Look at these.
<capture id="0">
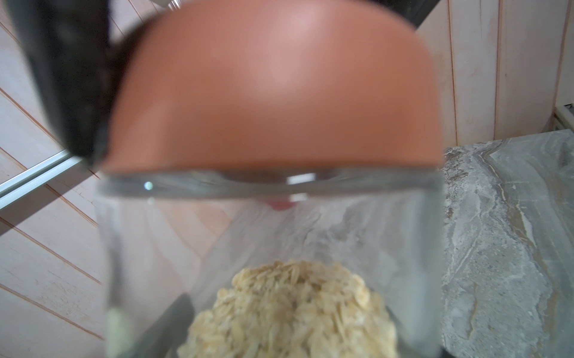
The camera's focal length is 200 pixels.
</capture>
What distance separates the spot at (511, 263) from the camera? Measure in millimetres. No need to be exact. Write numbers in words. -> Two hundred fifty-two millimetres
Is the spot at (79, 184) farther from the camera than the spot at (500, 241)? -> Yes
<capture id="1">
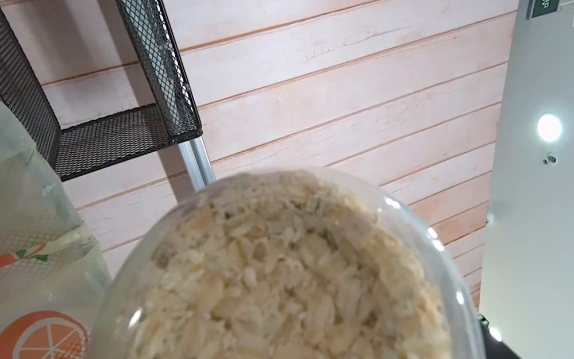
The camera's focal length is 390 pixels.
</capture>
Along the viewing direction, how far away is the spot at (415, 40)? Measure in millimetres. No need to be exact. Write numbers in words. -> Five hundred eighty millimetres
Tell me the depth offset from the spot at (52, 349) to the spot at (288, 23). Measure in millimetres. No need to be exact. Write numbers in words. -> Two hundred thirty-nine millimetres
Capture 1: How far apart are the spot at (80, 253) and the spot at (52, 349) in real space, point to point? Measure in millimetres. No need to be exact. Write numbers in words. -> Sixty-two millimetres
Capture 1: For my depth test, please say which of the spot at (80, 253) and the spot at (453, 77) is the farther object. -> The spot at (453, 77)
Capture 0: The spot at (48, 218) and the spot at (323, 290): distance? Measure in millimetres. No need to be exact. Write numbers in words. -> Five hundred forty-six millimetres
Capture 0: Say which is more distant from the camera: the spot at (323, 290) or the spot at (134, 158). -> The spot at (134, 158)
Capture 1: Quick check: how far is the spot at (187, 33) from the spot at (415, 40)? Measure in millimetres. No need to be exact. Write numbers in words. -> Three hundred twenty-five millimetres
